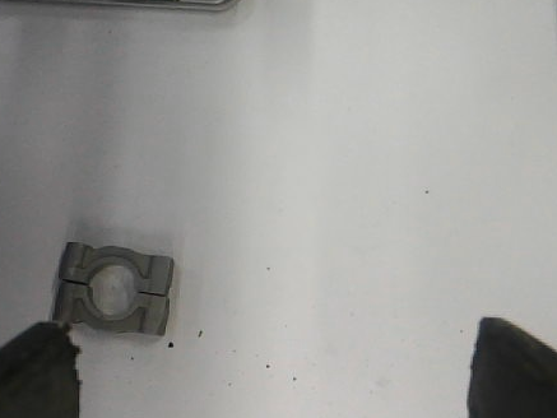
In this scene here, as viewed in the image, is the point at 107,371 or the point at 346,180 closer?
the point at 107,371

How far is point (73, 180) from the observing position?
31.9 centimetres

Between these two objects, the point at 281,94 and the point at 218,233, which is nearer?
the point at 218,233

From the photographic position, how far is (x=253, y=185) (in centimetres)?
32.4

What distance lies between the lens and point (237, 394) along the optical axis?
11.71 inches

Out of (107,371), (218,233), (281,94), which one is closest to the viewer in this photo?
(107,371)

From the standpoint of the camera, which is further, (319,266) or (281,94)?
(281,94)

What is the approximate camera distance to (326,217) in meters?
0.322

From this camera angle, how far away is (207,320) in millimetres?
305

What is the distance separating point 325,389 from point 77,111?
19.1 cm

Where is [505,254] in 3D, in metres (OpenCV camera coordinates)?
(0.116, 0.023, 0.322)

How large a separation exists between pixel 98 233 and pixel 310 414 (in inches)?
5.38

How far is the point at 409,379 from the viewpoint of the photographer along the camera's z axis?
304 mm

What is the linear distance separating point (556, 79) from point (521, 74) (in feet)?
0.062

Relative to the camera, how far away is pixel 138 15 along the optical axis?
344mm

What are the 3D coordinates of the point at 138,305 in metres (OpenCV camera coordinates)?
(-0.066, 0.045, 0.293)

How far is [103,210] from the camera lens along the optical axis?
31.6cm

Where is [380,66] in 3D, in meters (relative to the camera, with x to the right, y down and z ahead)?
(0.056, -0.078, 0.344)

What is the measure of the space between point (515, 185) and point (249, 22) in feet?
0.550

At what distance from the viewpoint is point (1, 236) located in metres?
0.309

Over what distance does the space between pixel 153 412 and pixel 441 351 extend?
0.142m

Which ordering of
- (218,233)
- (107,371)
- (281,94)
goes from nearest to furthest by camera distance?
(107,371), (218,233), (281,94)

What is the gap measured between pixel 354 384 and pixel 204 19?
209 mm
